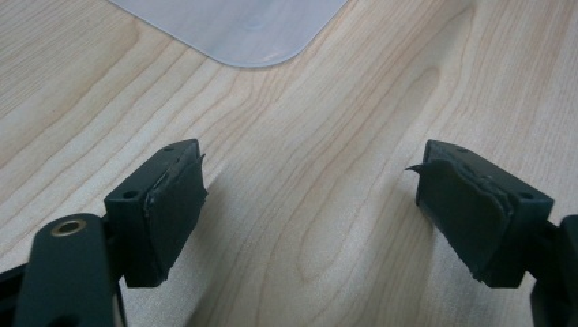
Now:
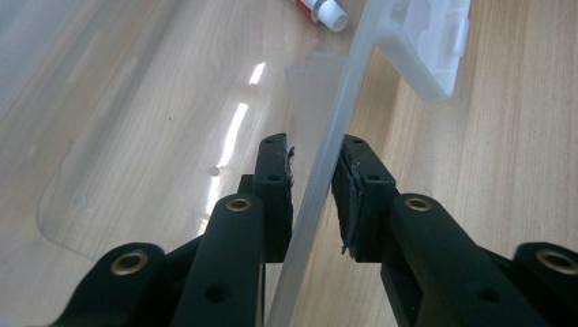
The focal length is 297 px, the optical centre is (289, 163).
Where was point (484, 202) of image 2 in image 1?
[532, 29]
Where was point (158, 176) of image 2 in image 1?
out of view
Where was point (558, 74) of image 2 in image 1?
out of view
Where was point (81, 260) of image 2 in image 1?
out of view
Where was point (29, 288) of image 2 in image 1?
out of view
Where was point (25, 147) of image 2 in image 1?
out of view
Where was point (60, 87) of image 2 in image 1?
out of view
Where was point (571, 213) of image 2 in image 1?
out of view
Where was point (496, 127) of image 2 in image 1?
out of view
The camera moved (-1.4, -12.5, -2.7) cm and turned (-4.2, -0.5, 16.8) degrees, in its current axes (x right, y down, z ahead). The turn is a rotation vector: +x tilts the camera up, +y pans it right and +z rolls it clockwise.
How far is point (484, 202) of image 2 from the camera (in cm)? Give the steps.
In image 1: (532, 29)
Lens distortion: small
Without the rotation = (532, 29) rotated by (4.2, 0.5, -16.8) degrees = (493, -69)
Disparity in y = -69 - 202 = -271 px
Pixels from centre = -69 - 163 = -232 px
Depth = (focal length × move down - pixels from centre × move ahead) / disparity = (297 × (-12.5) - (-232) × (-2.7)) / (-271) = (-3712.5 - 626.4) / (-271) = -4338.9 / (-271) = 16.0 cm
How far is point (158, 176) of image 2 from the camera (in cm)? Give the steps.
In image 1: out of view, so can't triangulate
Estimated depth ≈ 18.6 cm
